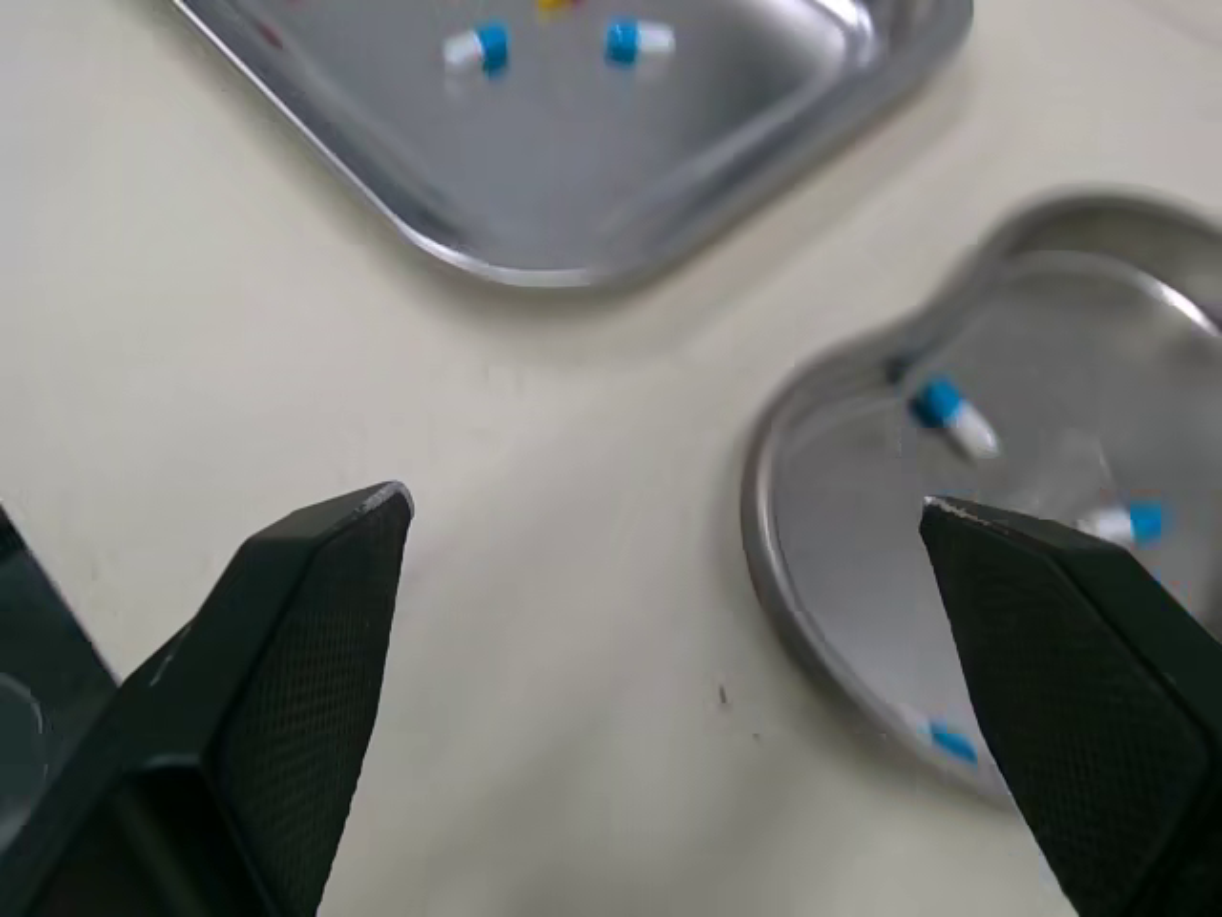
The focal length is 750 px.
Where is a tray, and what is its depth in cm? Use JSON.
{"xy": [569, 170], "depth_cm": 21.2}
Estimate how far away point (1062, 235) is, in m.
0.197
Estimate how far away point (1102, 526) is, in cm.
17.4
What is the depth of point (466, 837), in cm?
13.5
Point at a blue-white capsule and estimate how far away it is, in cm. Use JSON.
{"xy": [940, 405], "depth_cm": 17.8}
